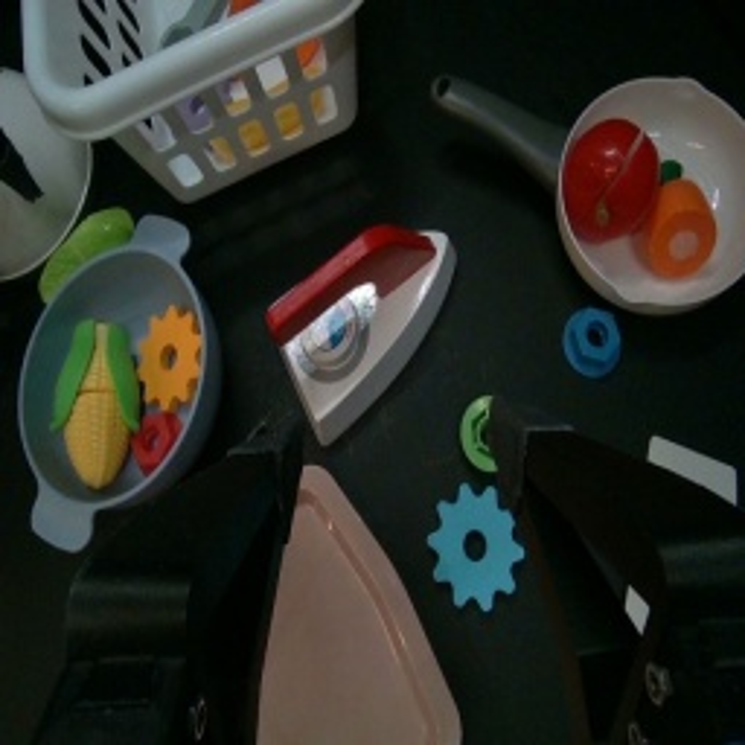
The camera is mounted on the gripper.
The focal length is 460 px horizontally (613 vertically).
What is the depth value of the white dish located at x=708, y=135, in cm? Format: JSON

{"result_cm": 26.6}

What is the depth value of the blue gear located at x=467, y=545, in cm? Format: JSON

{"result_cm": 25.7}

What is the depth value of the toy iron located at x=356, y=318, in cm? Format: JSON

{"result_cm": 26.5}

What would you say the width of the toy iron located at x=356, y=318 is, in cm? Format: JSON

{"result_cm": 7.5}

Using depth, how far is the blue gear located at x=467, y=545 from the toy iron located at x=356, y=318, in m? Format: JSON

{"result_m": 0.115}

